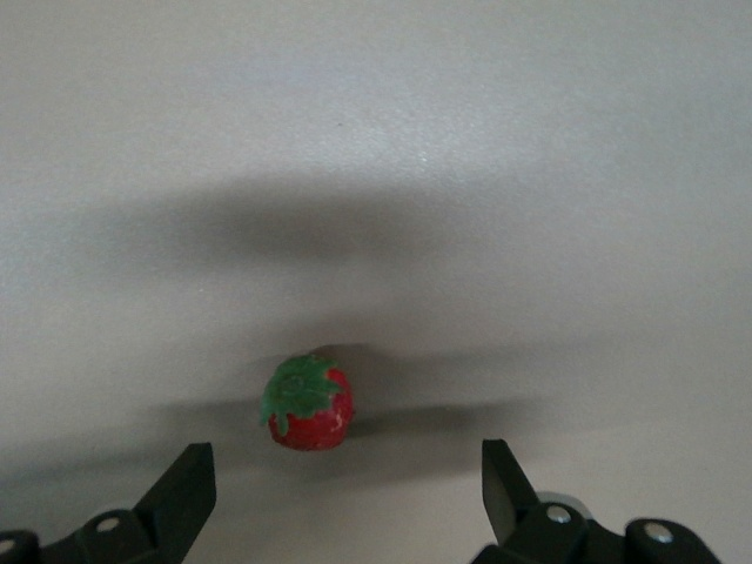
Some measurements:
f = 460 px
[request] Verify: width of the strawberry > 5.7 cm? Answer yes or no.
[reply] No.
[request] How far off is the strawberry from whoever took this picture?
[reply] Around 15.1 cm.
